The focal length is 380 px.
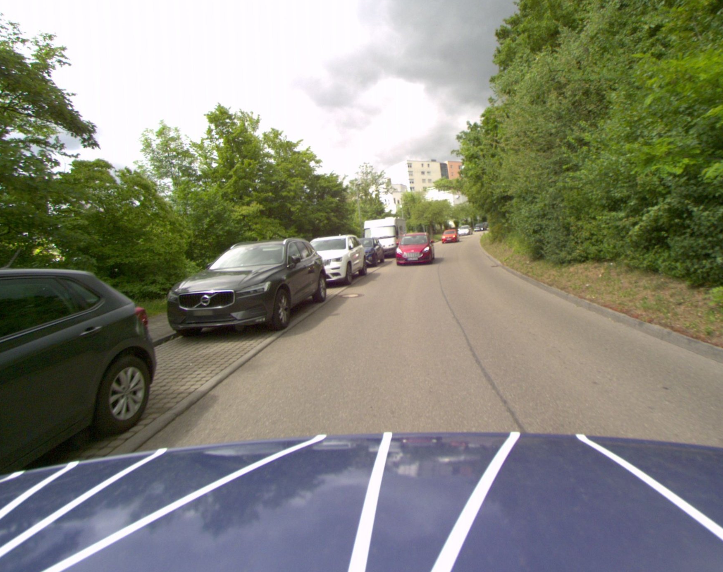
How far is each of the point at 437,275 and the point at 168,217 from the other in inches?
412

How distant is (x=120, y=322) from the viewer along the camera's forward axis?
11.9ft

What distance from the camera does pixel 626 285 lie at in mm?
6927

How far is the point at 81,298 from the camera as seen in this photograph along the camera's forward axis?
3417 mm

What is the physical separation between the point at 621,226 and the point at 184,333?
8270 mm

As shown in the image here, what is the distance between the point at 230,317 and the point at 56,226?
628cm

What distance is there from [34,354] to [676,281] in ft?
25.8

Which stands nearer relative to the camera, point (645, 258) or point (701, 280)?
point (701, 280)

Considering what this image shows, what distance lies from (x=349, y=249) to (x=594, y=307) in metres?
8.30

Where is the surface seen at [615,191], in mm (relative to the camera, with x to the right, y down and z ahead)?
(4857, -1779, 6666)

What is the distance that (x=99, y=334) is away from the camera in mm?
3313

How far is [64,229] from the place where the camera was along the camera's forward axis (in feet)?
30.4

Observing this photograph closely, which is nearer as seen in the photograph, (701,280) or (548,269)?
(701,280)

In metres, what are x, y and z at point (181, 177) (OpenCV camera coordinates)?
(-7.98, -4.90, 17.03)

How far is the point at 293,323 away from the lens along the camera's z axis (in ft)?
26.4

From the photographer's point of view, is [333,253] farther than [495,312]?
Yes

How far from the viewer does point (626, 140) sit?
230 inches

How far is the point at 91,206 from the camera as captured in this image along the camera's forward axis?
7.42 m

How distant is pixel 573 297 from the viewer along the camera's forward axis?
7779 mm

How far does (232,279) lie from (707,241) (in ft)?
23.7

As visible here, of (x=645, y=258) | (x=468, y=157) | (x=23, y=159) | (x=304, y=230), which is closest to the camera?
(x=23, y=159)

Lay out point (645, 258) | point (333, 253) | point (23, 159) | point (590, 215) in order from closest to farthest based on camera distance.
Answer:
point (23, 159) < point (645, 258) < point (590, 215) < point (333, 253)

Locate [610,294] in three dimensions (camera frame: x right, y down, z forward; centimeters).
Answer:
(480, 15, 693)
